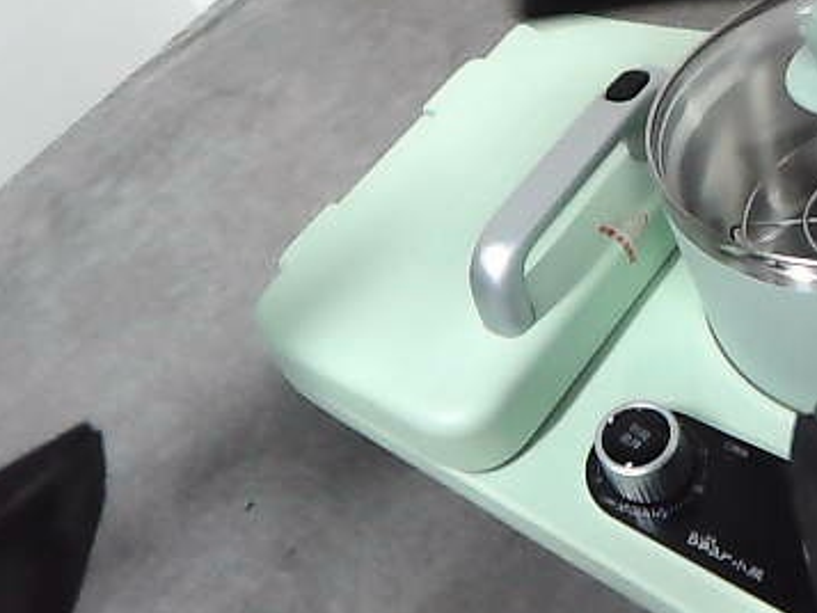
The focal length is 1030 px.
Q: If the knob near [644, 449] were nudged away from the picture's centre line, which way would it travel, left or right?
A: right
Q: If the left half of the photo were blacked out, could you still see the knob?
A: yes
